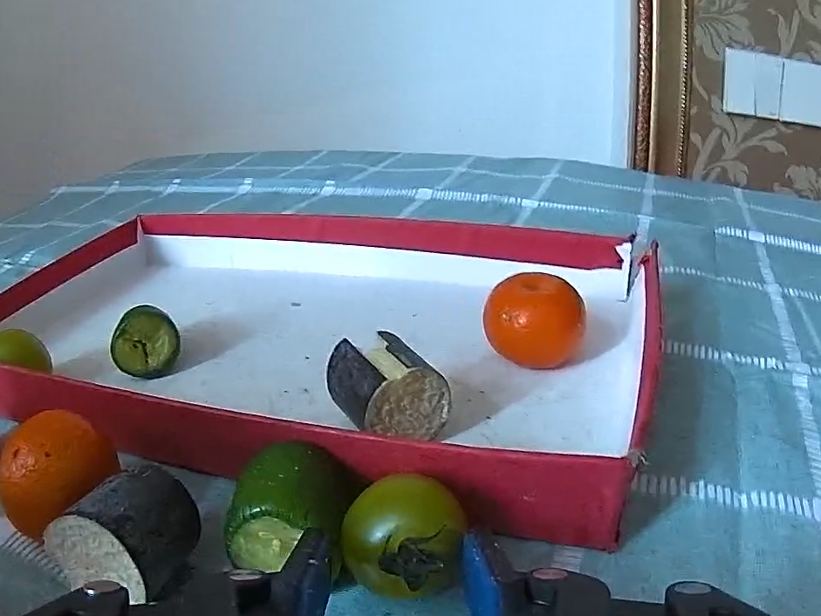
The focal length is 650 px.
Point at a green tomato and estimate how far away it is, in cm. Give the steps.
Pixel: (404, 530)
Opposite edges: (390, 597), (415, 474)
Size in pixels = √((415 − 390)² + (597 − 474)²) = 126 px
True size ≈ 3.3 cm
Depth = focal length × true size ÷ size in pixels = 650 × 3.3 ÷ 126 = 17.0 cm
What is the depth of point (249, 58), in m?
0.845
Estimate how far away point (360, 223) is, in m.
0.358
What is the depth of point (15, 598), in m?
0.170
